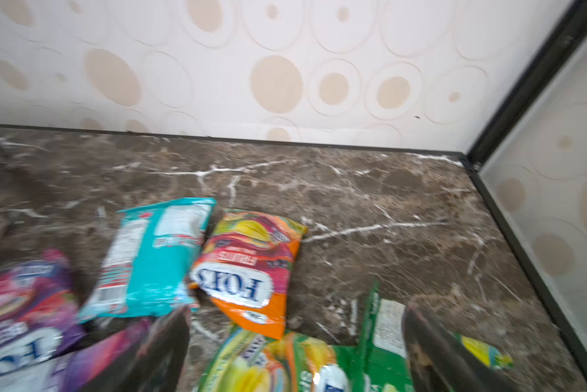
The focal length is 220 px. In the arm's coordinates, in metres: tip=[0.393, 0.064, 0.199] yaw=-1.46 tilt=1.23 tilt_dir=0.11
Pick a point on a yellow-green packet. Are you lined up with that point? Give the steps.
Yellow-green packet: pixel (287, 362)
Going straight down, the gripper lands at: (294, 373)
Offset right in the picture ≈ -0.006 m
Offset up in the picture ≈ 0.008 m
Picture right, in the arm's axes = (cos(yaw), sin(yaw)) = (cos(-1.46), sin(-1.46)) = (0.111, -0.994)
Picture up, in the arm's axes = (-sin(yaw), cos(yaw)) = (0.994, 0.111)
Move = offset right · picture right + offset up · picture up = -0.006 · (0.111, -0.994) + 0.008 · (0.994, 0.111) = (0.007, 0.007) m
Target = tip + move = (0.393, 0.064) + (0.007, 0.007) = (0.400, 0.071) m
Distance to move = √(0.007² + 0.007²) = 0.010 m
Lined up (within 0.02 m)? 0.010 < 0.02, so yes
